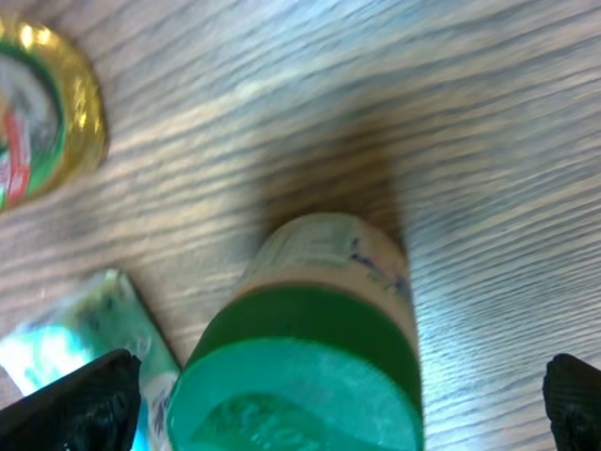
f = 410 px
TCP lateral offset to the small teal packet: left 100 mm
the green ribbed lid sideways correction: left 11 mm
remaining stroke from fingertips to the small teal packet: 55 mm
